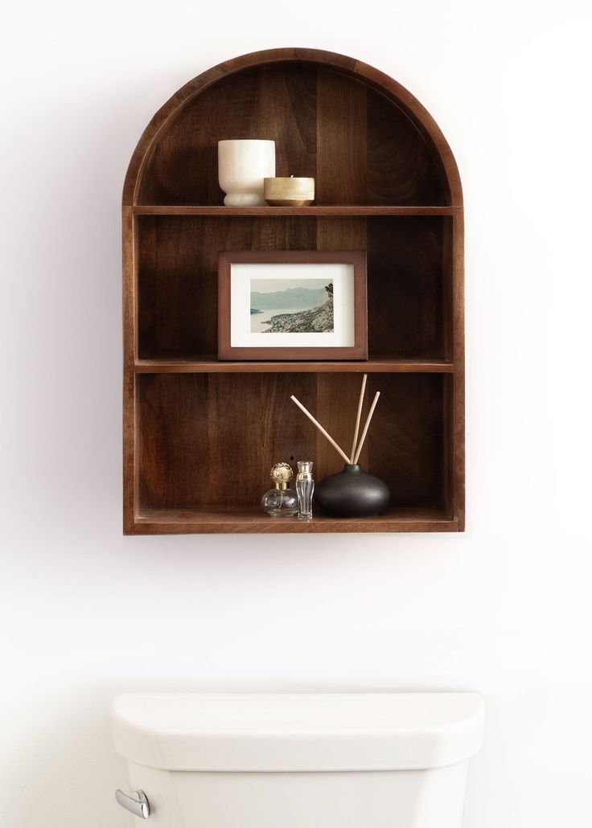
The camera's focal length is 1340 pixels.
how long is the thing, the reed diffuser
(1) 0.20 meters (2) 0.13 meters
Answer: 1
How long do you think the coastline photo is?
(1) 0.27 meters (2) 0.18 meters (3) 0.08 meters (4) 0.12 meters
Answer: 4
The framed photograph — how wide is it in reality?
(1) 0.11 meters (2) 0.21 meters
Answer: 2
